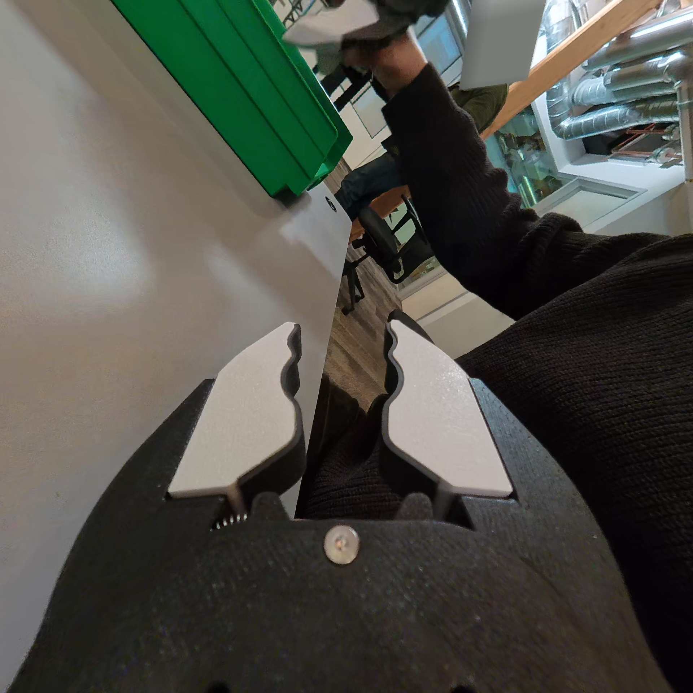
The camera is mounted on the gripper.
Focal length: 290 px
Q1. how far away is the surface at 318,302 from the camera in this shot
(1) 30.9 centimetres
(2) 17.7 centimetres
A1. (1) 30.9 centimetres

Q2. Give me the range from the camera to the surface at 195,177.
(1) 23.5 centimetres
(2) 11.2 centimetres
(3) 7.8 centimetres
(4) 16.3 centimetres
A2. (1) 23.5 centimetres

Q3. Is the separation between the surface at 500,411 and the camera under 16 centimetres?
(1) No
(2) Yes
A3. (2) Yes

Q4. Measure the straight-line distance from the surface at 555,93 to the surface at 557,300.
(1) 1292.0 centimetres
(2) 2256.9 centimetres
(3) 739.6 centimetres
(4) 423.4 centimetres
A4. (4) 423.4 centimetres

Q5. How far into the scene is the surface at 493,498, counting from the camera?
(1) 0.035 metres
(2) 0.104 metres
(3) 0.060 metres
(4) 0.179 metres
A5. (3) 0.060 metres

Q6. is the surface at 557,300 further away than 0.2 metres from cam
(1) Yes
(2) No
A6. (1) Yes

